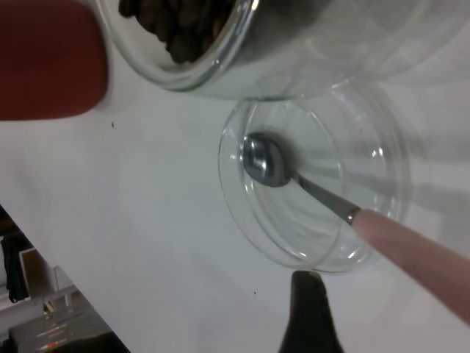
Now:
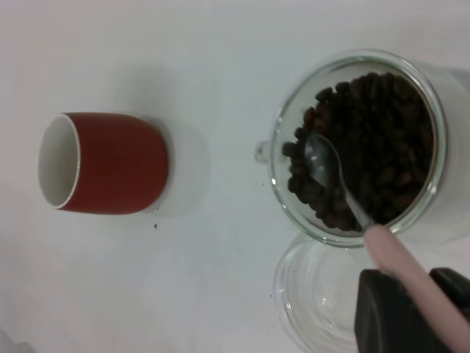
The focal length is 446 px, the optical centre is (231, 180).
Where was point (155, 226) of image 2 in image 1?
[112, 124]
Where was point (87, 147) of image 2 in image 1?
out of view
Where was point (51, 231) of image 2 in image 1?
[44, 152]
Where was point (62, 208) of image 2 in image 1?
out of view
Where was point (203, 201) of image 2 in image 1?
[145, 81]
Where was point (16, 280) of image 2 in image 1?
[37, 207]
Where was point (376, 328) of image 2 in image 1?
on the gripper
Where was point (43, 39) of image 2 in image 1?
out of view
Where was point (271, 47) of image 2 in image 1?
out of view
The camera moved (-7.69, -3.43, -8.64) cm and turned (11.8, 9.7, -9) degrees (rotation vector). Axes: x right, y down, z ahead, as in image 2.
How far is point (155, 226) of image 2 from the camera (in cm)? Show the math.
In image 1: (112, 124)
Lens distortion: small
With the camera's turn undone = (112, 124) rotated by (-11.8, -9.7, 9) degrees = (32, 190)
Disparity in x = 32 - 155 = -123 px
Pixels from centre = 32 - 231 = -199 px
Depth = (focal length × move right - pixels from centre × move ahead) / disparity = (446 × (-7.69) - (-199) × (-8.64)) / (-123) = (-3429.74 - 1719.36) / (-123) = -5149.1 / (-123) = 41.9 cm
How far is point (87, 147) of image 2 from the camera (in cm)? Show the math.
In image 1: out of view, so can't triangulate
Estimated depth ≈ 35.4 cm
